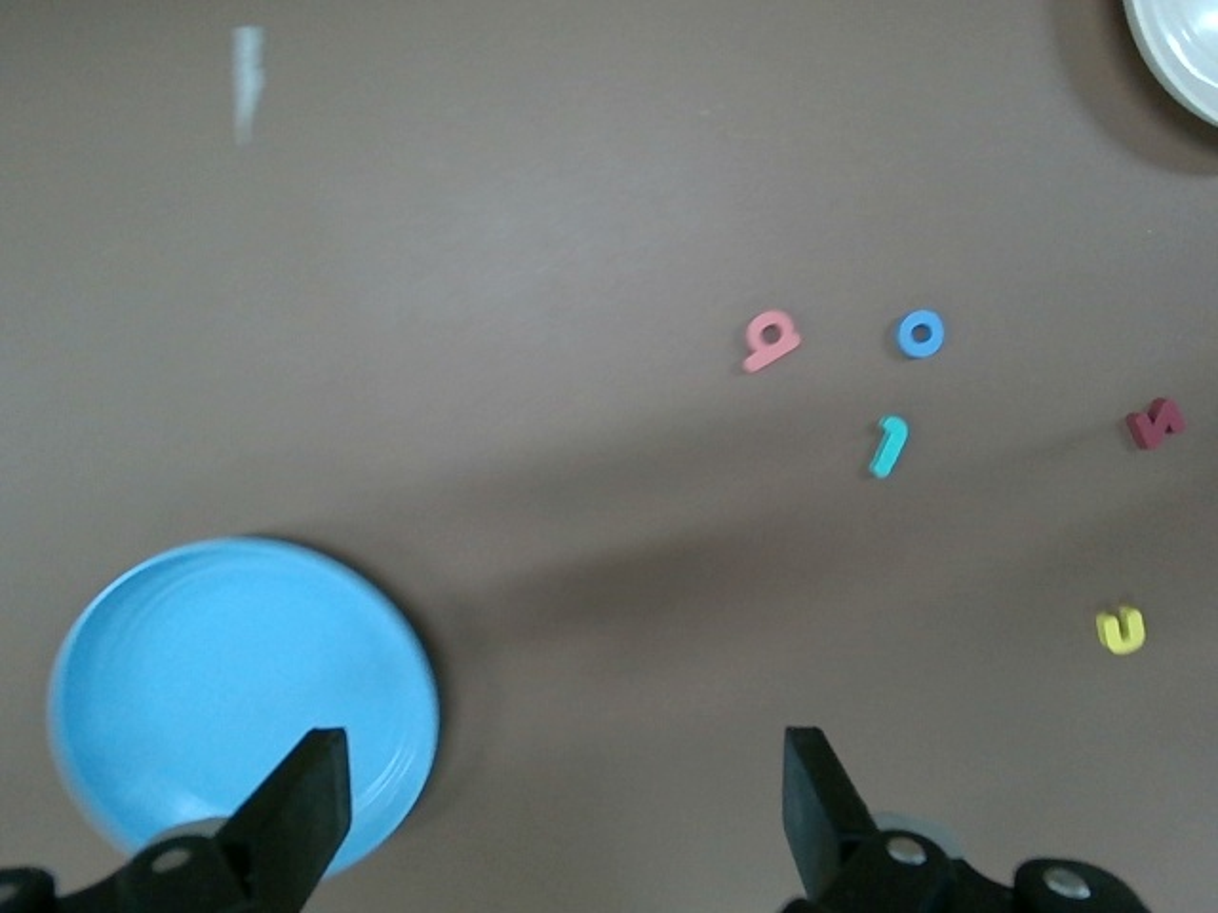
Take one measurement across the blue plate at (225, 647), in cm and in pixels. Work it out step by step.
Actual size ~ 19.9 cm
Edges: (53, 681), (439, 721)
Size in the image = sqrt((439 - 53)**2 + (721 - 681)**2) = 388 px
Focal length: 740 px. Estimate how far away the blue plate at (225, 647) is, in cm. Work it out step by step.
Distance = focal length * actual size / size in the image = 740 * 19.9 / 388 = 38.0 cm
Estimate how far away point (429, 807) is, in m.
0.427
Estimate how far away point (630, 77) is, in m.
0.370
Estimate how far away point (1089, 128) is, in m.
0.387
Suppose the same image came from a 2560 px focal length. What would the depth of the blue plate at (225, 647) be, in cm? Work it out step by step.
Distance = focal length * actual size / size in the image = 2560 * 19.9 / 388 = 131.3 cm
